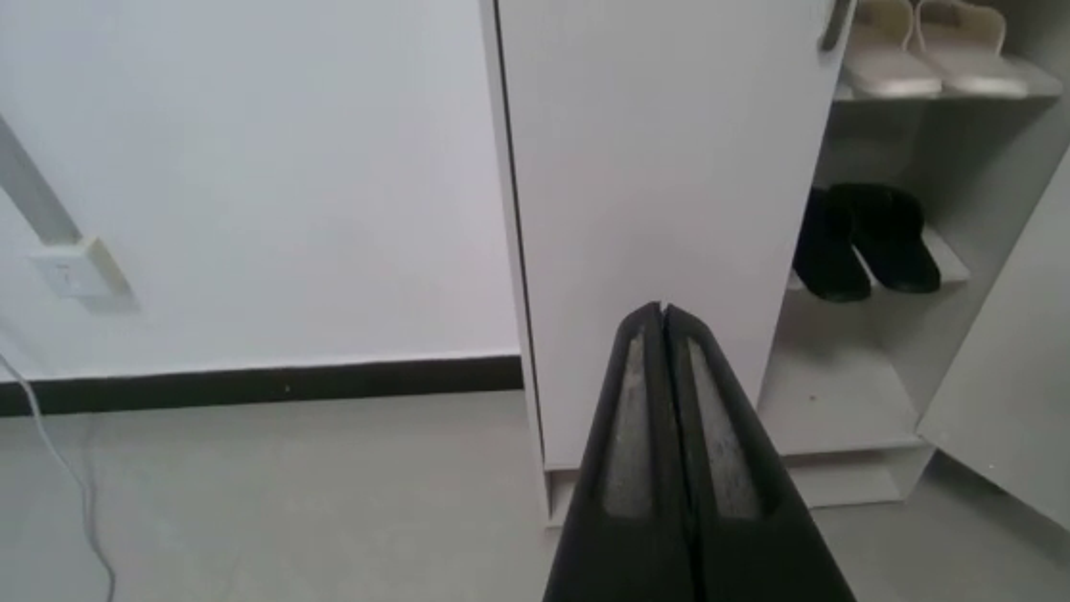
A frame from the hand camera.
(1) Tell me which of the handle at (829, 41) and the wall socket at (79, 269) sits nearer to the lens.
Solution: the handle
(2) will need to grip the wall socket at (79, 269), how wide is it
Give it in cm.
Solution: 9.3cm
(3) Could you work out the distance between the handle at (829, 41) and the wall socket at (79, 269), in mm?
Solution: 945mm
